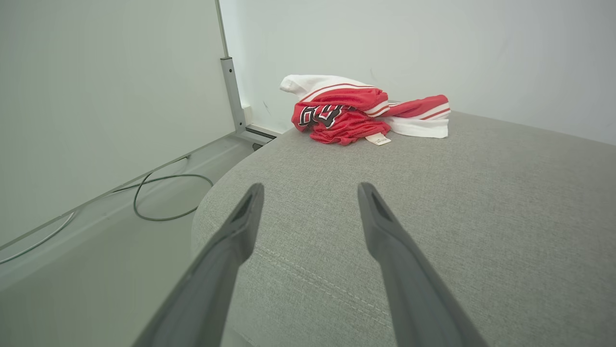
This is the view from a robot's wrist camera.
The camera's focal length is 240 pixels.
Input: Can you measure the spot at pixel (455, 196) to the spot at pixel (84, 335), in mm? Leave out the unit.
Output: 712
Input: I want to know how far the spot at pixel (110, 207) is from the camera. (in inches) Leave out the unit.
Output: 30
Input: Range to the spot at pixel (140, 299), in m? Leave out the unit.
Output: 0.51
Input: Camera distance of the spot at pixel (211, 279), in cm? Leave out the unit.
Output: 6
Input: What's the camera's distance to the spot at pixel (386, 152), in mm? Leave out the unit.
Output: 344
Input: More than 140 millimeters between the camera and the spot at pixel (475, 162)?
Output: Yes
